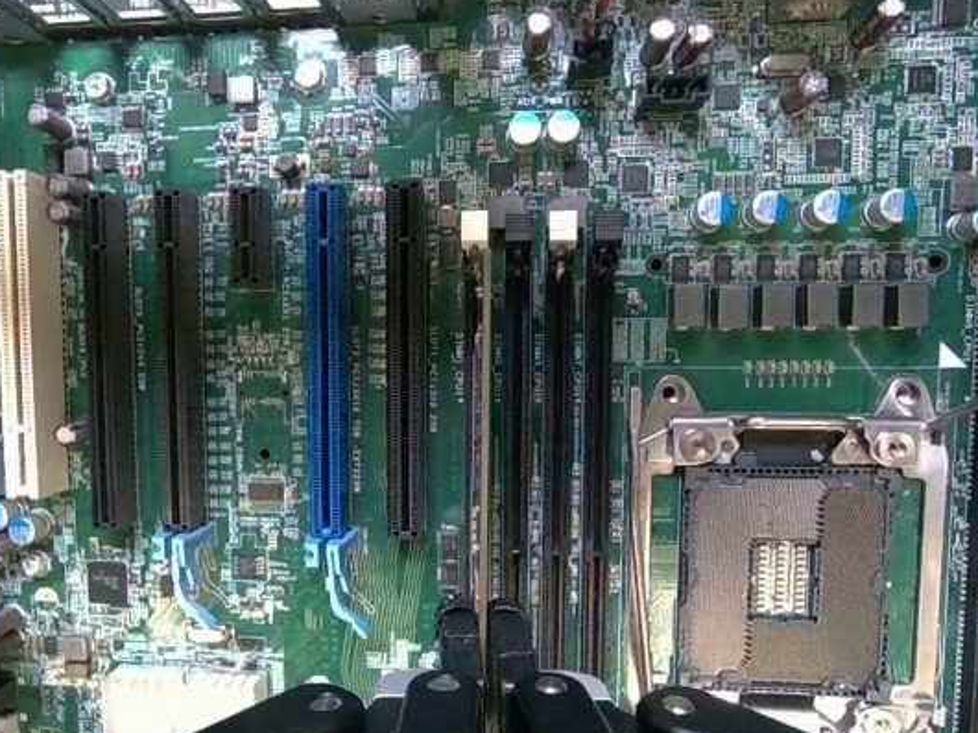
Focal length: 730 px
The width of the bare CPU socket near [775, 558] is 49 mm.
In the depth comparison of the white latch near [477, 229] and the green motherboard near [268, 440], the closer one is the white latch.
